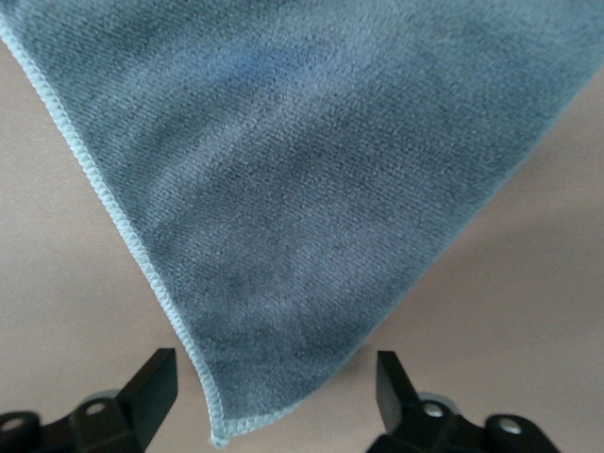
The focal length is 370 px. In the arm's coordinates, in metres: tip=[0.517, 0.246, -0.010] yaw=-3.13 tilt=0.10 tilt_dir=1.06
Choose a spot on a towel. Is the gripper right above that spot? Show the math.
Towel: at (284, 156)
Going straight down, the gripper lands at: (280, 360)
Gap right in the picture ~ 0.005 m
Gap up in the picture ~ 0.091 m
Picture right, in the arm's axes = (cos(yaw), sin(yaw)) = (cos(-3.13), sin(-3.13)) = (-1.000, -0.012)
Picture up, in the arm's axes = (-sin(yaw), cos(yaw)) = (0.012, -1.000)
Move = gap right * picture right + gap up * picture up = 0.005 * (-1.000, -0.012) + 0.091 * (0.012, -1.000) = (-0.004, -0.091) m
Goal = tip + move = (0.517, 0.246) + (-0.004, -0.091) = (0.513, 0.155) m
Length of the move = sqrt((-0.004)**2 + (-0.091)**2) = 0.091 m
Lined up (within 0.02 m)? 0.091 >= 0.02, so no
